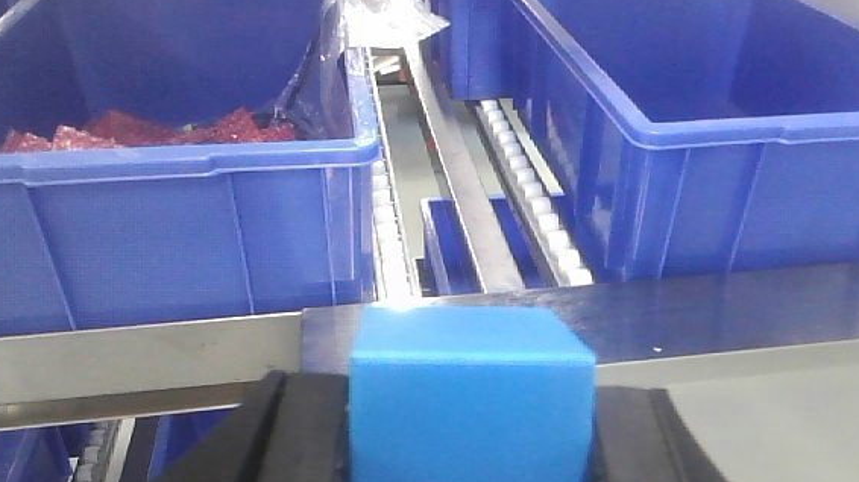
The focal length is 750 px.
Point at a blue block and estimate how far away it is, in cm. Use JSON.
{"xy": [468, 450], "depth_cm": 10.2}
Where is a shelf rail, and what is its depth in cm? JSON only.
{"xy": [129, 356], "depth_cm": 59.9}
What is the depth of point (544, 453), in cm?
10.3
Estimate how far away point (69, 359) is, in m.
0.590
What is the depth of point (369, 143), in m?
0.546
